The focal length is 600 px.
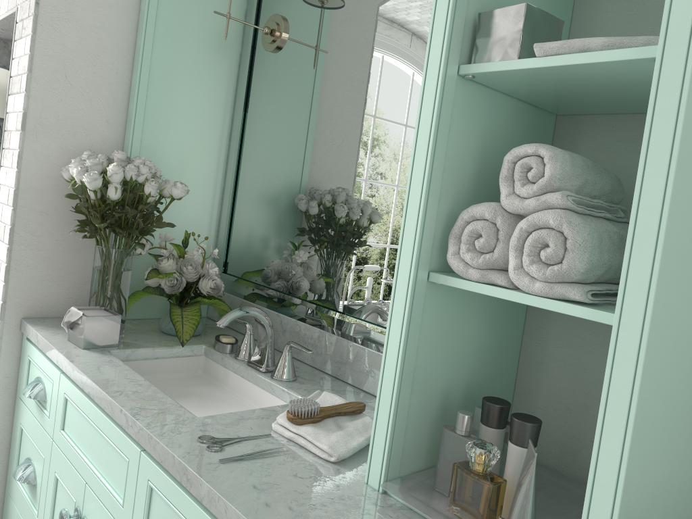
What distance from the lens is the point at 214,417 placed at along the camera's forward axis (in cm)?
147

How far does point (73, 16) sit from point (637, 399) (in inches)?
84.5

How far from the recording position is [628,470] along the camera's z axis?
2.83 feet

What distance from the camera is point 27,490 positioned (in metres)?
2.00

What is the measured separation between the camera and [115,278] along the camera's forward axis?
2.07 meters

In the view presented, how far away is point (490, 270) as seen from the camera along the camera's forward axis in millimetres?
1112

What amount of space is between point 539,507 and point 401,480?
0.28 m

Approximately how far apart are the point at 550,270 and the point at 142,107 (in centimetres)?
178

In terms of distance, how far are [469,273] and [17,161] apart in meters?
1.70

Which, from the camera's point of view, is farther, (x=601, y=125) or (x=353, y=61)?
(x=353, y=61)

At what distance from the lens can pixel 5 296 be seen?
82.9 inches

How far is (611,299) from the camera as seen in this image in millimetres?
1037

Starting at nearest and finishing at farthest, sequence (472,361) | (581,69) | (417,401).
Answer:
(581,69), (417,401), (472,361)

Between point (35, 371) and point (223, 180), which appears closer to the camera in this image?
point (35, 371)

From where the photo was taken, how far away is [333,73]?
2.09m

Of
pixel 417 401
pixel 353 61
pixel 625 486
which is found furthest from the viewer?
pixel 353 61

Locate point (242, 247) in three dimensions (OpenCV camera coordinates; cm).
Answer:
(-42, 5, 244)

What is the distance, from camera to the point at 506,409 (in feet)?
3.92

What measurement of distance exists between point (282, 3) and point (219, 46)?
0.32 metres

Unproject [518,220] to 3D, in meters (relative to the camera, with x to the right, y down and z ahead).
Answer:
(0.32, -0.03, 1.11)

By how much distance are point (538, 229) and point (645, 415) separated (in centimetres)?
34

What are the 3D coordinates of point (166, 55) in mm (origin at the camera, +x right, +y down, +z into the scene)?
(-696, -695, 2321)
